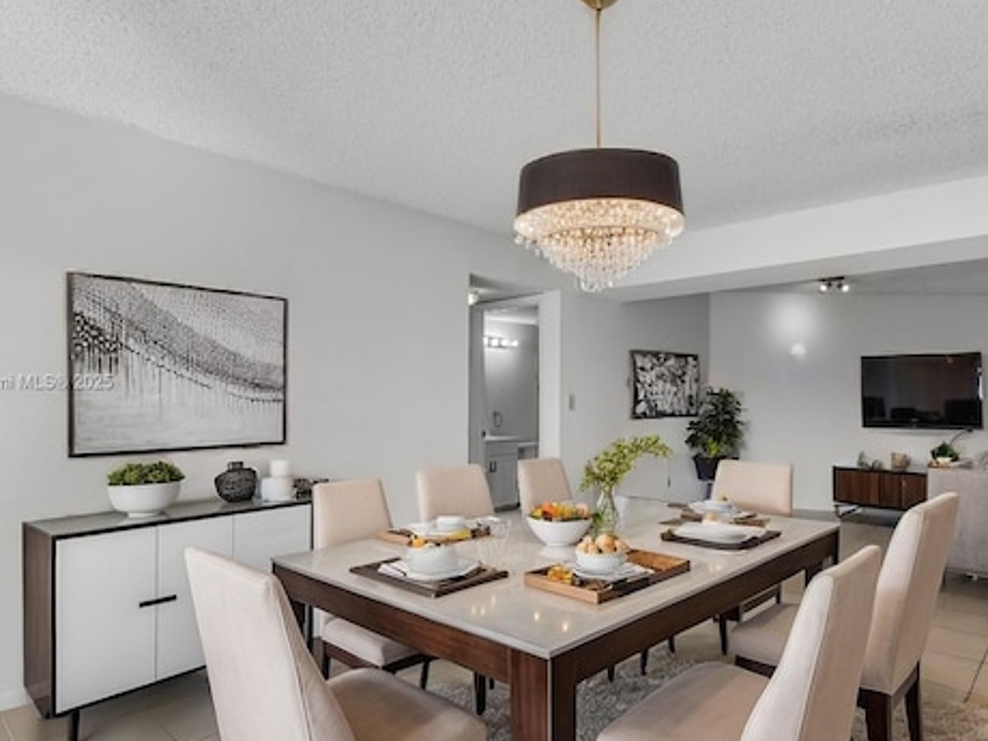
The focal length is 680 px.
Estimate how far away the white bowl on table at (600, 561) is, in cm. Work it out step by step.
Edges: (574, 560), (625, 562)
True size ≈ 14.1 cm
Size in pixels = √((625 - 574)² + (562 - 560)²) = 51 px
Depth = focal length × true size / size in pixels = 680 × 14.1 / 51 = 188.0 cm
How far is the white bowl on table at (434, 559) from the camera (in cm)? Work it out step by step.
Edges: (404, 561), (458, 553)
True size ≈ 15.3 cm
Size in pixels = √((458 - 404)² + (561 - 553)²) = 55 px
Depth = focal length × true size / size in pixels = 680 × 15.3 / 55 = 189.2 cm
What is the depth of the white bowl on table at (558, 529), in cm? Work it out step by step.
Edges: (525, 521), (590, 525)
True size ≈ 21.7 cm
Size in pixels = √((590 - 525)² + (525 - 521)²) = 65 px
Depth = focal length × true size / size in pixels = 680 × 21.7 / 65 = 227.0 cm
